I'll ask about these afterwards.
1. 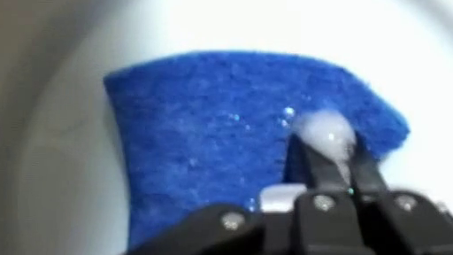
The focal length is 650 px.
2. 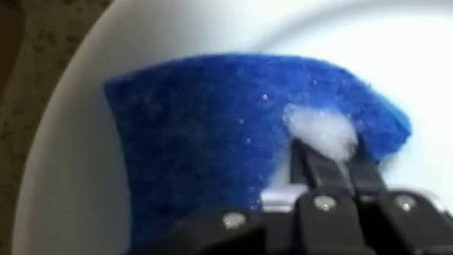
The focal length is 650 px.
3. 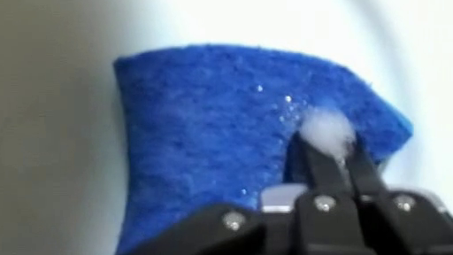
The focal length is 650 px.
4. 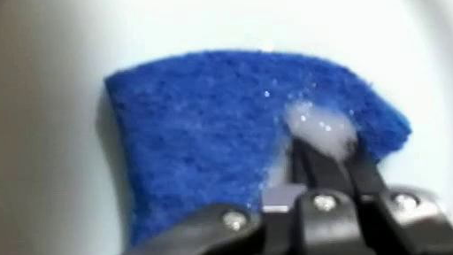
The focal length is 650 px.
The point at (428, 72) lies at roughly 18.5 cm from the camera.
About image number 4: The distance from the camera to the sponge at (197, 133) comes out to 16.5 cm.
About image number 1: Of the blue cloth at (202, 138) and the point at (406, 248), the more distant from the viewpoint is the blue cloth at (202, 138).
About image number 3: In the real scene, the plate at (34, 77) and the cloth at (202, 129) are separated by 5.1 cm, point to point.
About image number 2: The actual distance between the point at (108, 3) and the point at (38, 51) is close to 2.4 cm.
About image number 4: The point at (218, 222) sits 11.9 cm from the camera.
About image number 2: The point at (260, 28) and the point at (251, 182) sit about 4.1 cm from each other.
